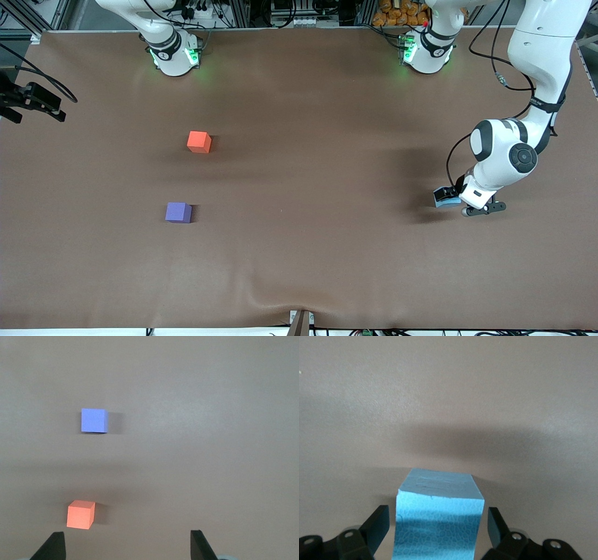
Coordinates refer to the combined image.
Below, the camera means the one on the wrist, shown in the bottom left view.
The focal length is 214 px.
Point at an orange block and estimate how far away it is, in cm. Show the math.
Pixel: (80, 514)
Opposite edges: (79, 529), (82, 500)
Span in the image = √((82 − 79)² + (529 − 500)²) = 29 px
Real span ≈ 8.0 cm
Depth = focal length × real span ÷ span in the image = 214 × 8.0 ÷ 29 = 59.0 cm
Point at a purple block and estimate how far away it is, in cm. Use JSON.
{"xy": [94, 420], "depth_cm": 55.0}
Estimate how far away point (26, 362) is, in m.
0.597
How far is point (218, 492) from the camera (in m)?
0.627
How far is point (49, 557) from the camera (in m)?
0.124
